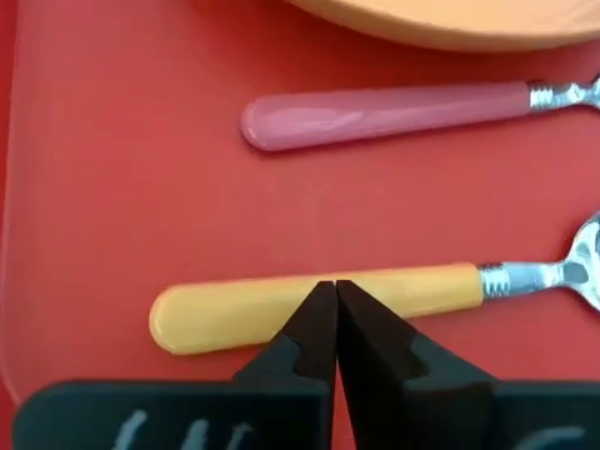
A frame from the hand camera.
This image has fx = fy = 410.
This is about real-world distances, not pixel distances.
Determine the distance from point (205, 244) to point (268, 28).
80 millimetres
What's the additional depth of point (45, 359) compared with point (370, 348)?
36 millimetres
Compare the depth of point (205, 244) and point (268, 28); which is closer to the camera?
Point (205, 244)
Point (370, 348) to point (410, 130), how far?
84 millimetres
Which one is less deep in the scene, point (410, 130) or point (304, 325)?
Point (304, 325)
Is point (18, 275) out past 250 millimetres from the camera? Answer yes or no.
No
